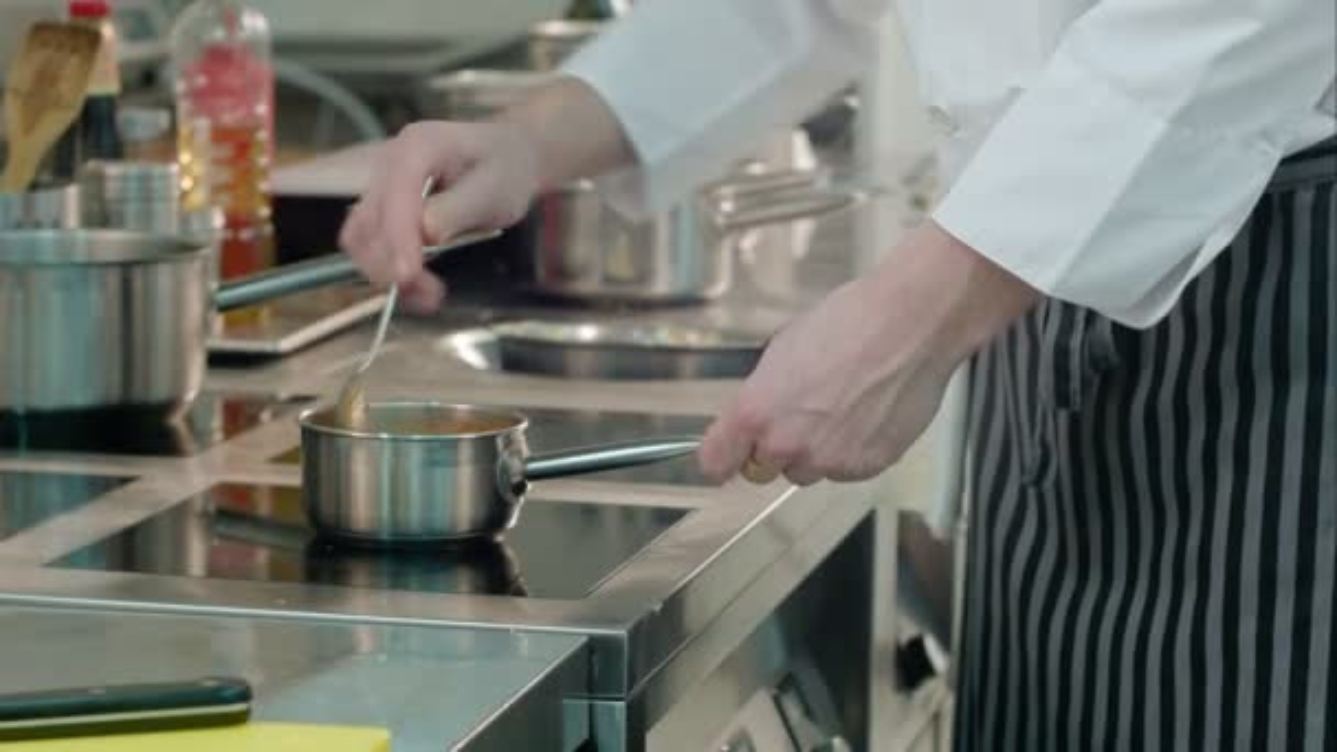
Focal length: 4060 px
[INFO] camera range to the metal spoon at column 355, row 379: 2.49 m
[INFO] the spot at column 1003, row 209 distance to camera: 2.34 m
[INFO] lens-to-spot at column 981, row 550 distance: 2.88 m
[INFO] camera range to the spot at column 29, row 585: 2.28 m
[INFO] depth to the spot at column 403, row 610: 2.25 m
